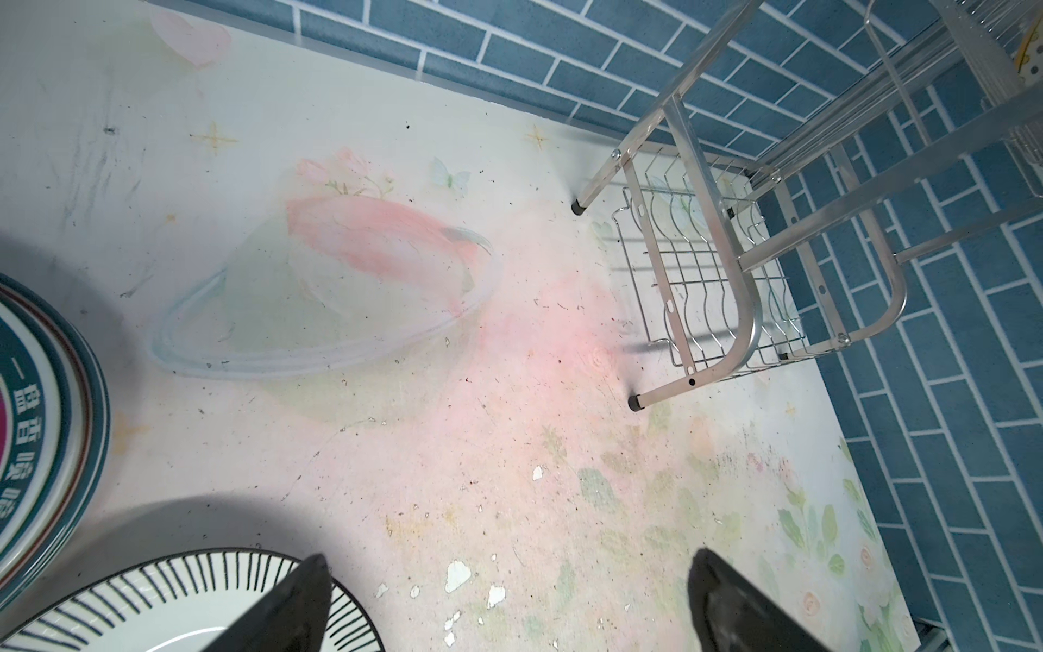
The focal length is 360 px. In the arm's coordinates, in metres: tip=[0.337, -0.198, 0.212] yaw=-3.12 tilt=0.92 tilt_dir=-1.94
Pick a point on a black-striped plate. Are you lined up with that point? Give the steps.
Black-striped plate: at (164, 605)
Where the gripper would land, going straight down: (387, 519)
Error right in the picture ≈ -0.116 m
Error up in the picture ≈ -0.038 m
Picture right, in the arm's axes = (cos(yaw), sin(yaw)) = (cos(-3.12), sin(-3.12)) = (-1.000, -0.022)
Picture up, in the arm's axes = (-sin(yaw), cos(yaw)) = (0.022, -1.000)
Move = error right × picture right + error up × picture up = -0.116 × (-1.000, -0.022) + (-0.038) × (0.022, -1.000) = (0.115, 0.041) m
Target = tip + move = (0.337, -0.198) + (0.115, 0.041) = (0.452, -0.157) m
Distance to move = √(0.115² + 0.041²) = 0.122 m
Lined up (within 0.02 m)? 0.122 ≥ 0.02, so no
